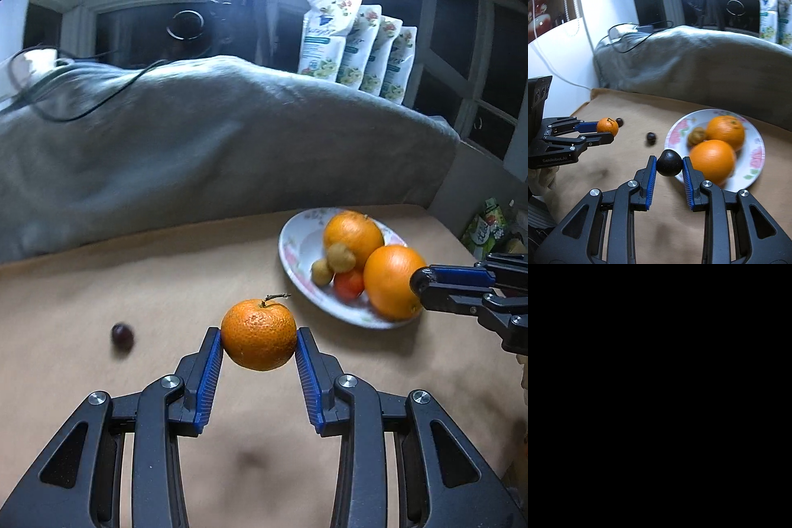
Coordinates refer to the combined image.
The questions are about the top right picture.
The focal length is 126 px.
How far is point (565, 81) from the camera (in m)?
0.337
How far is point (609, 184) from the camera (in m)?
0.204
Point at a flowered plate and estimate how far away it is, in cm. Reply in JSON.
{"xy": [756, 142], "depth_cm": 18.5}
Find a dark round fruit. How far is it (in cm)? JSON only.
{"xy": [669, 165], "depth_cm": 11.1}
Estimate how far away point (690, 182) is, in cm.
8.2
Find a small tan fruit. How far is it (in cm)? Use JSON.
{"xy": [696, 137], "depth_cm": 19.4}
